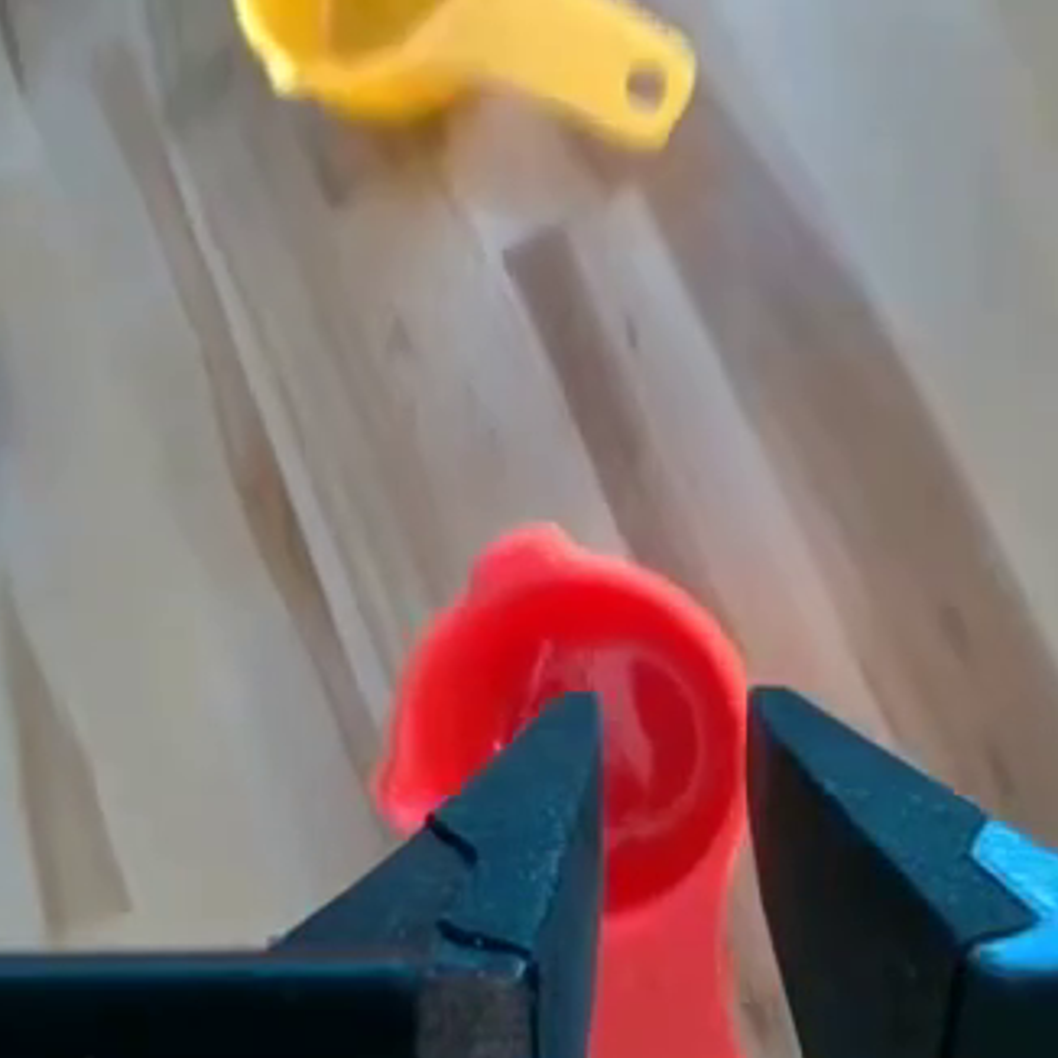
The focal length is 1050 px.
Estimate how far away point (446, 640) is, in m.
0.24
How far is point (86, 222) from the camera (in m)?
0.35
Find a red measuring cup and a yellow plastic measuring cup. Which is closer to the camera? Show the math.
Red measuring cup: pixel (569, 618), depth ≈ 25.9 cm
Yellow plastic measuring cup: pixel (374, 34), depth ≈ 30.7 cm
Comparison: 25.9 < 30.7
Closer to the camera: red measuring cup
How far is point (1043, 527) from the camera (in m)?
0.27
